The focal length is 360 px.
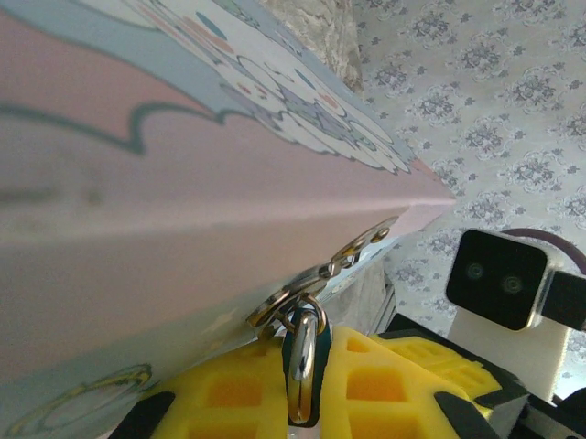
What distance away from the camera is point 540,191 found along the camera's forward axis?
20.95 inches

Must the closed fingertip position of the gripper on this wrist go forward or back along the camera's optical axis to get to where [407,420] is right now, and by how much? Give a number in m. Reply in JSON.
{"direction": "back", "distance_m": 0.036}

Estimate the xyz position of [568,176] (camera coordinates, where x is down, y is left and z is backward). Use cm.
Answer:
(-6.2, -39.0, -51.2)

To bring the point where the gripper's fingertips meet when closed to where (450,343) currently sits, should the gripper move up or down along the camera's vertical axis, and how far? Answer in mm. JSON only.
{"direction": "down", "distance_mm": 26}

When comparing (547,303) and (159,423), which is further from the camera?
(547,303)

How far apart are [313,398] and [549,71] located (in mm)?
591

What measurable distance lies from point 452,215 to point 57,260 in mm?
629

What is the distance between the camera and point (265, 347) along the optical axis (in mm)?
82

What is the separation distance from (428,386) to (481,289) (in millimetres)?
131

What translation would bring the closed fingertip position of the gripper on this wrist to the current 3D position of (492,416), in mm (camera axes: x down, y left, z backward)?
(30, -63, -24)

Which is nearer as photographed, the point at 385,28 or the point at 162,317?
the point at 162,317

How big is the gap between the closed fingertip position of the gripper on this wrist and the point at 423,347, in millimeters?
84

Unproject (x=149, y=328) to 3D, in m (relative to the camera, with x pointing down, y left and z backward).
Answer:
(0.015, 0.021, -0.051)

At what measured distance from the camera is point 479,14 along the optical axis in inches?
19.69

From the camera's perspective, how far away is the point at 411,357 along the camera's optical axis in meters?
0.143

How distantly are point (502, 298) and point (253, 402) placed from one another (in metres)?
0.151

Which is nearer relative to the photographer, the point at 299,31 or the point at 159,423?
the point at 159,423

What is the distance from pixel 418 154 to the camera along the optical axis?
1.941 ft

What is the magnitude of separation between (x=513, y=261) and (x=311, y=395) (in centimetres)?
14.2

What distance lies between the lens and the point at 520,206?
21.62 inches

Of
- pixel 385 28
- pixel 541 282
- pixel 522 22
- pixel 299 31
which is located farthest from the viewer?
pixel 385 28

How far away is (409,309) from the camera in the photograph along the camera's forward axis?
2.236 feet

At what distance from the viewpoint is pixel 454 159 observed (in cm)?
57.1

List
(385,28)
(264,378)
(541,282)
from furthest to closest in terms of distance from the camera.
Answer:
(385,28) → (541,282) → (264,378)

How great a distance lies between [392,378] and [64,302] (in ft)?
0.186

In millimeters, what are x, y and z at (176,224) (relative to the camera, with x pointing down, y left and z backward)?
(1, 14, -42)

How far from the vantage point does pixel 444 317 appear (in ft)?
2.153
